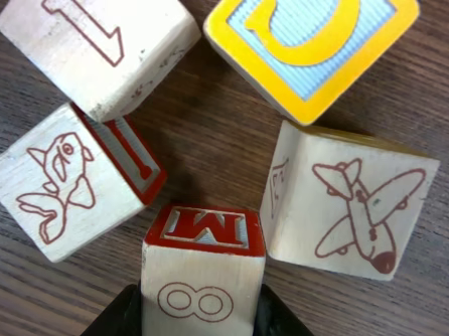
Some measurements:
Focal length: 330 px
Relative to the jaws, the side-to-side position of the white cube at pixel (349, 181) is 3.3 centimetres right.
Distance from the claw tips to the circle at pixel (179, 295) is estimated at 1.3 centimetres.
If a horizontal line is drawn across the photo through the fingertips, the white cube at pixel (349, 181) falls above it.
